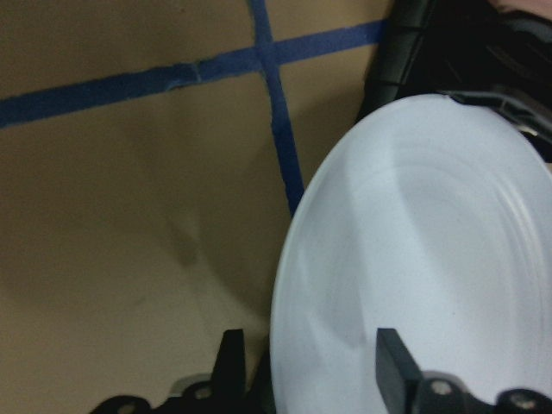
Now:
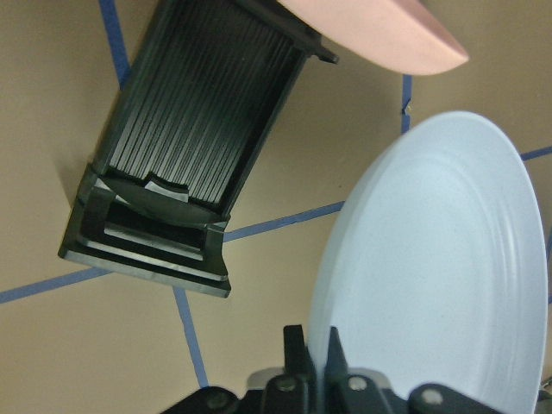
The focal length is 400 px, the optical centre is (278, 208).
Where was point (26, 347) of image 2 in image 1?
out of view
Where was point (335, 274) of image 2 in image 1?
moved
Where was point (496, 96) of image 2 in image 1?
out of view
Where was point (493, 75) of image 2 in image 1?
out of view
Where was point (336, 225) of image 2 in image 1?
moved
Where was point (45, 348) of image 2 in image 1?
out of view
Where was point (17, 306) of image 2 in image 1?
out of view
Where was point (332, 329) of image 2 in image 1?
on the gripper
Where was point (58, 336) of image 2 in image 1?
out of view
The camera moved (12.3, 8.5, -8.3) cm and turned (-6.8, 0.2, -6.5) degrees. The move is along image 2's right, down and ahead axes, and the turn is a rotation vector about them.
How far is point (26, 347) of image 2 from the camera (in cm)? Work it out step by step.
In image 1: out of view, so can't triangulate
Depth ≈ 33.7 cm
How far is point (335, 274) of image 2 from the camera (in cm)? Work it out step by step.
In image 1: it moved, so can't triangulate
Depth ≈ 13.8 cm
